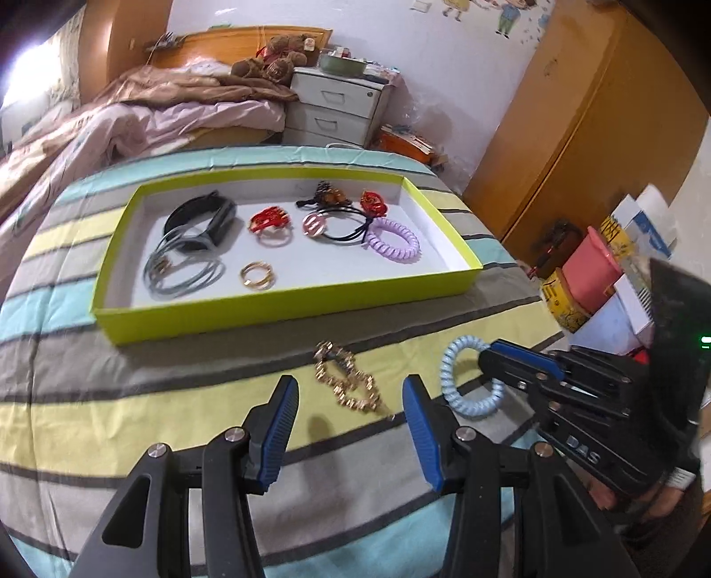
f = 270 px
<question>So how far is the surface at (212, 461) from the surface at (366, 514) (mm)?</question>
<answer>92 mm</answer>
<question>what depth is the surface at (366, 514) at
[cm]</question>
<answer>11.2 cm</answer>
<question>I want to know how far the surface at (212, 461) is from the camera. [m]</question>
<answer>0.061 m</answer>
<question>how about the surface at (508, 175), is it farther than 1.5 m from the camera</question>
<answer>no</answer>
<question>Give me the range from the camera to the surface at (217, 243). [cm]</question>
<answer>18.8 cm</answer>
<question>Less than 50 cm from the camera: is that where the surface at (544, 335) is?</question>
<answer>yes</answer>
